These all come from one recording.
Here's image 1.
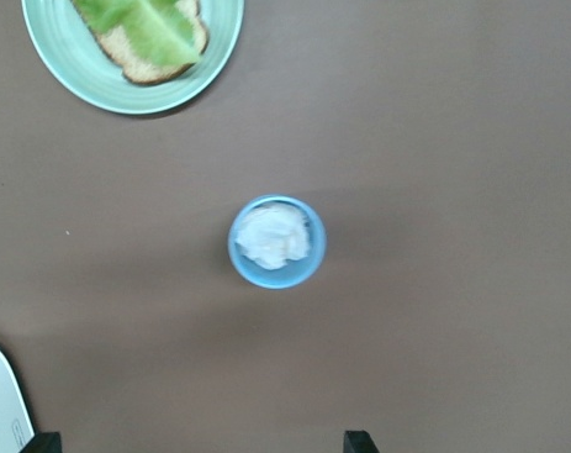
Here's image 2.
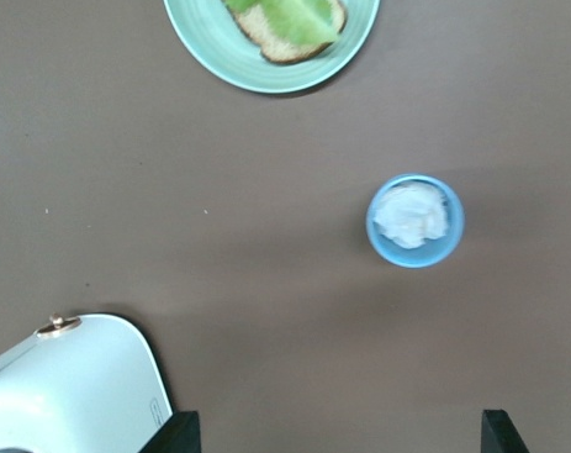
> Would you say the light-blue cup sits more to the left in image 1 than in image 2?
Yes.
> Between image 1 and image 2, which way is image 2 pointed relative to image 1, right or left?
Left.
